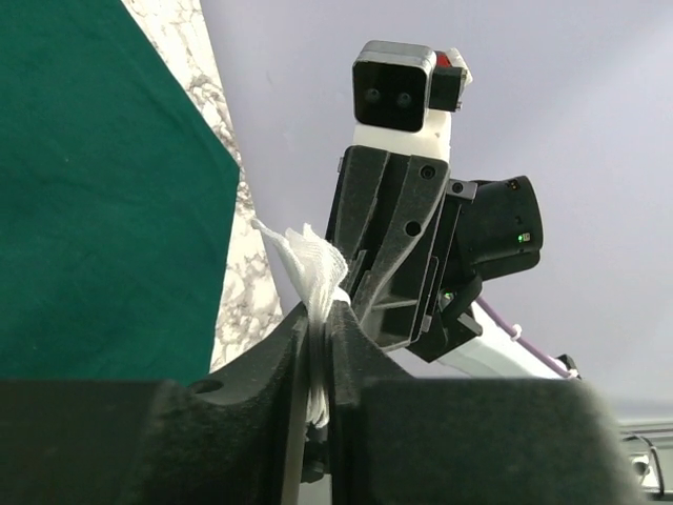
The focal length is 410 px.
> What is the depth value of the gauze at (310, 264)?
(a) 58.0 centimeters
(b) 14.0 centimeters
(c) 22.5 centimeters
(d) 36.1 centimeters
(b) 14.0 centimeters
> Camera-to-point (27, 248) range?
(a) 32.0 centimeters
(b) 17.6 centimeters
(a) 32.0 centimeters
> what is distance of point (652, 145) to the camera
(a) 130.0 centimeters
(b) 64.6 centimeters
(b) 64.6 centimeters
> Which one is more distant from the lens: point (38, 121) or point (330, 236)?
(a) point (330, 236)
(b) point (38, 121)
(b) point (38, 121)
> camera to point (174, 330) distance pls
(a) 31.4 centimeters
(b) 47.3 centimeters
(b) 47.3 centimeters
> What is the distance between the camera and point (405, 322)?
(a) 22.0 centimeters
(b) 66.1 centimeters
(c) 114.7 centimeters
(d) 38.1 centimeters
(a) 22.0 centimeters
